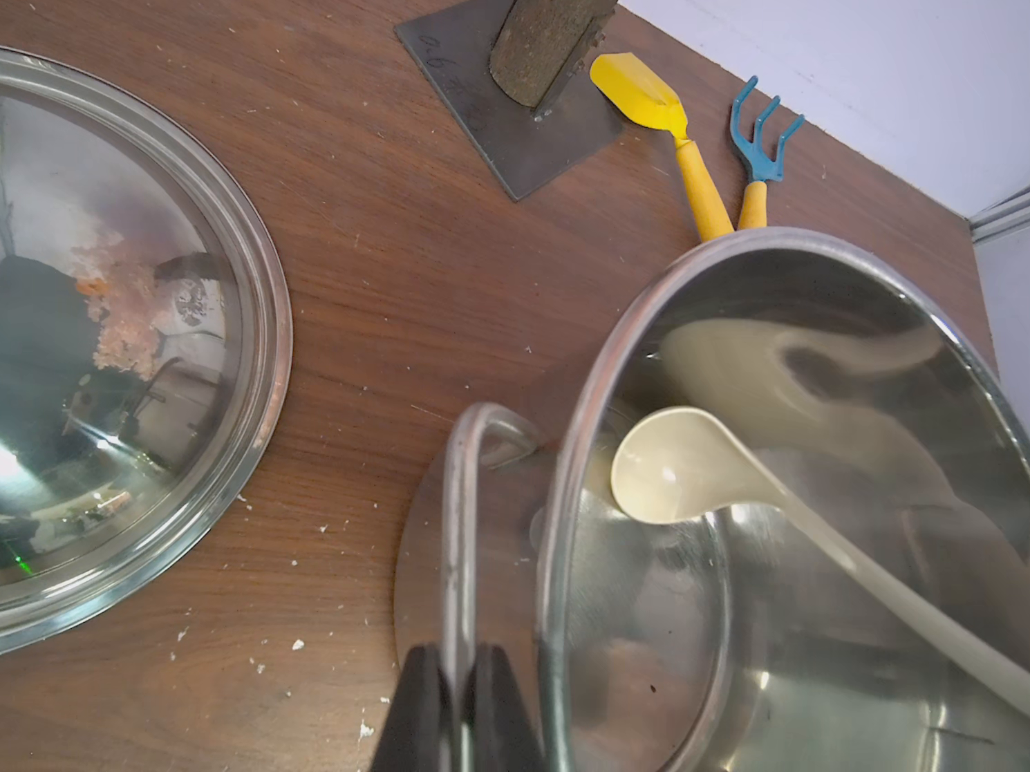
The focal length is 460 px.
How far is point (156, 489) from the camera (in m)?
0.226
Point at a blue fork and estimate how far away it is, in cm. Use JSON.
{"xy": [753, 149], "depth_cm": 49.0}
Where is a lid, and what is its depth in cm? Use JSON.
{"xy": [250, 344], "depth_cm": 25.8}
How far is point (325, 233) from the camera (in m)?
0.301
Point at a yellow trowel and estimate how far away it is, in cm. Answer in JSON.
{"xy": [644, 97], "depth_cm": 40.9}
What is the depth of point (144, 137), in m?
0.264
